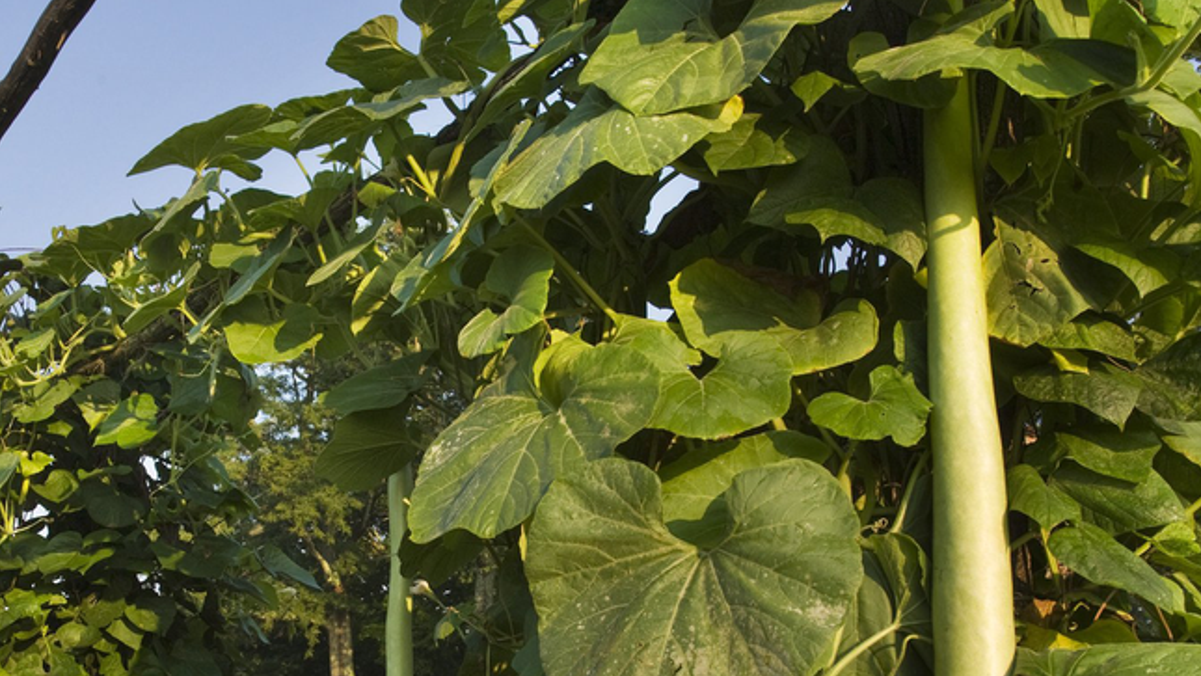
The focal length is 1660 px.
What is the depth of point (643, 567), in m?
1.325
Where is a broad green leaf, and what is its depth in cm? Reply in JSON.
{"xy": [688, 602], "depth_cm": 131.0}
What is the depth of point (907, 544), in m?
1.357
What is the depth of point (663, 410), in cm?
133.9
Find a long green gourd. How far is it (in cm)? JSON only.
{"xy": [961, 580], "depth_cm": 133.0}
